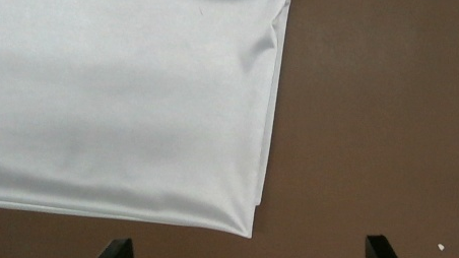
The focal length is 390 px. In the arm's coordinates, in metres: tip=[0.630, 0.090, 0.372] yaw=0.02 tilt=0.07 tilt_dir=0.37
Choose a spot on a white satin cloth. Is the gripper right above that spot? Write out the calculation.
White satin cloth: at (115, 71)
Going straight down, the gripper lands at: (246, 118)
Offset right in the picture: about -0.170 m
Offset up in the picture: about 0.065 m
Picture right, in the arm's axes = (cos(yaw), sin(yaw)) = (cos(0.02), sin(0.02)) = (1.000, 0.020)
Picture up, in the arm's axes = (-sin(yaw), cos(yaw)) = (-0.020, 1.000)
Move = offset right * picture right + offset up * picture up = -0.170 * (1.000, 0.020) + 0.065 * (-0.020, 1.000) = (-0.171, 0.062) m
Goal = tip + move = (0.630, 0.090) + (-0.171, 0.062) = (0.459, 0.152) m
Distance to move = sqrt((-0.171)^2 + 0.062^2) = 0.182 m
Lined up (within 0.02 m)? 0.182 >= 0.02, so no
